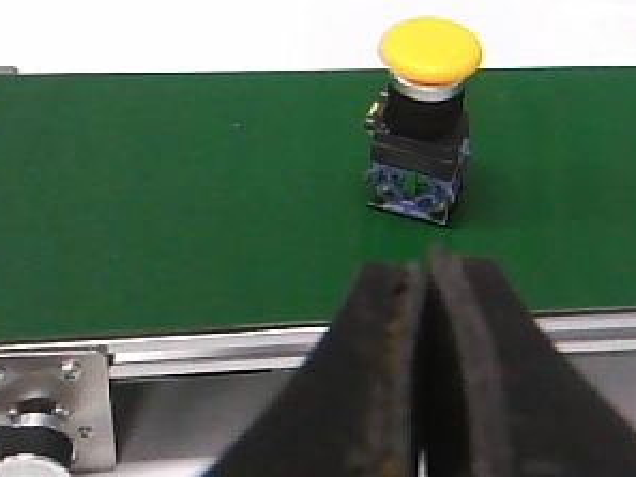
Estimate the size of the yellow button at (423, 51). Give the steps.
True size ≈ 3.6 cm
Edge pixels: (380, 51), (480, 51)
Size in the image = 480 - 380 = 100 px
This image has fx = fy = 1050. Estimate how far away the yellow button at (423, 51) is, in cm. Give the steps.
Depth = focal length × true size / size in the image = 1050 × 3.6 / 100 = 37.8 cm
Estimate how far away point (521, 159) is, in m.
0.445
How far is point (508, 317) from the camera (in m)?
0.103
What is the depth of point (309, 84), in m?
0.475
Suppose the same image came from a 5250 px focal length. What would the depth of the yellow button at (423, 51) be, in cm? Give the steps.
Depth = focal length × true size / size in the image = 5250 × 3.6 / 100 = 189.0 cm
